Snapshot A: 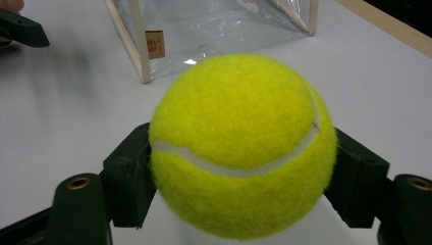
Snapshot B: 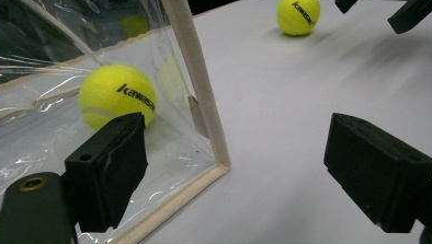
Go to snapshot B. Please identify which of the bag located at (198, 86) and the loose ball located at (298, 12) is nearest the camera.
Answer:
the bag
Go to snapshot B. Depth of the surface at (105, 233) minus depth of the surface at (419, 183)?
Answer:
90 mm
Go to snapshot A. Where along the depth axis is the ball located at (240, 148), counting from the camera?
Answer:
58 mm
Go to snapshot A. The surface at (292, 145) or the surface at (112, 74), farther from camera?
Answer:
the surface at (112, 74)
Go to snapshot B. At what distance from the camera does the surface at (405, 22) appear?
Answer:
221 mm
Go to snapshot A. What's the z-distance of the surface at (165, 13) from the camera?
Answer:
339 mm
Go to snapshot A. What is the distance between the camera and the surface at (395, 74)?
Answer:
278 mm
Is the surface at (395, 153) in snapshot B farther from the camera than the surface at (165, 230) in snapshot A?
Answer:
no
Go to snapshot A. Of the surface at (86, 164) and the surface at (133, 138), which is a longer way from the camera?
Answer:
the surface at (86, 164)
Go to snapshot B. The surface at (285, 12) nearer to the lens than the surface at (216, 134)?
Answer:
no
